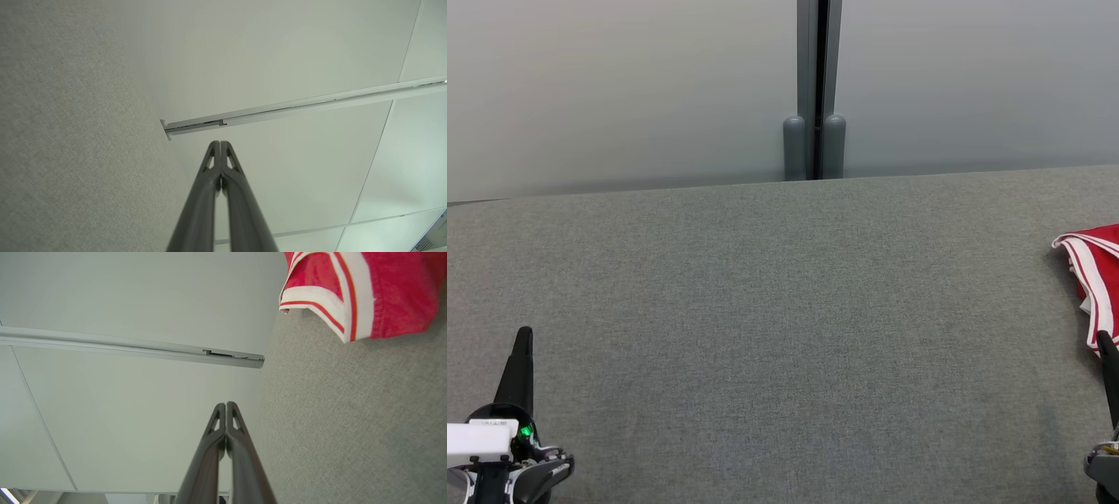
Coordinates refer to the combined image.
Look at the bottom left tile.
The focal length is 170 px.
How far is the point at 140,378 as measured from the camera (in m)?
0.709

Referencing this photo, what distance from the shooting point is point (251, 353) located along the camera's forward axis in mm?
712

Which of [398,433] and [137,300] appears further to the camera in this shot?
[137,300]

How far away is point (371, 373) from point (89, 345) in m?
0.782

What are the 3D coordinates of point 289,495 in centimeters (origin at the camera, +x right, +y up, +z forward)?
(9.6, -16.9, 24.2)

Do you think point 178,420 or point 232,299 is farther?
point 178,420

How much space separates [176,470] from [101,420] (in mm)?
494

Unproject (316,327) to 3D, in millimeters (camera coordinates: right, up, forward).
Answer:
(126, 67, 227)

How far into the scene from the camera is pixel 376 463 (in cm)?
12.7

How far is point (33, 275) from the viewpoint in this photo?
530mm

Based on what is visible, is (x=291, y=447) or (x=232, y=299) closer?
(x=291, y=447)

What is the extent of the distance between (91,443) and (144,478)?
37.1 cm

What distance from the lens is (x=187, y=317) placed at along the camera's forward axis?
0.641 m

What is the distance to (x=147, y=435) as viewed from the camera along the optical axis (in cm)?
84.8

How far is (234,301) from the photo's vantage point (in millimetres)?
621

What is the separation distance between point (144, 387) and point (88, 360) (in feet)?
0.742

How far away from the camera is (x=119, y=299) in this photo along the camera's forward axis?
59.5cm
